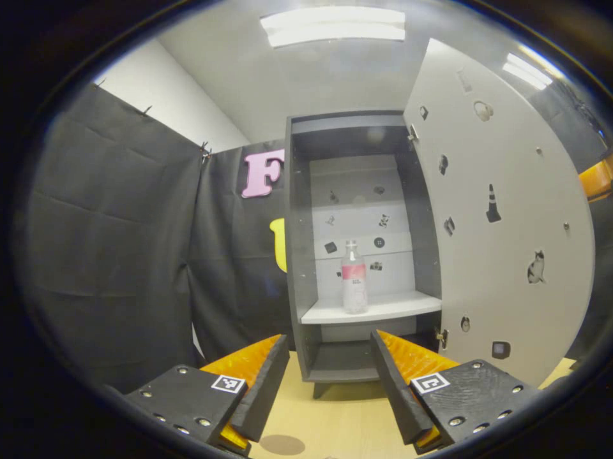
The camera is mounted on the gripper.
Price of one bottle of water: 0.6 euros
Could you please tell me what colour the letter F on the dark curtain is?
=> Pink
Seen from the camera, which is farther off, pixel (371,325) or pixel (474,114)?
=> The farther one is pixel (371,325).
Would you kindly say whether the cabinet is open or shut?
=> The cabinet is open.
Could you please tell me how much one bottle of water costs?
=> 0.6 euros
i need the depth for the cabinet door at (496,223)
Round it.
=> Roughly 21 centimetres from the viewpoint.
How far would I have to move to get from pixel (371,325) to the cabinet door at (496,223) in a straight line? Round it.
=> Just about 65 centimetres.
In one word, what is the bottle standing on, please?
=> Shelf
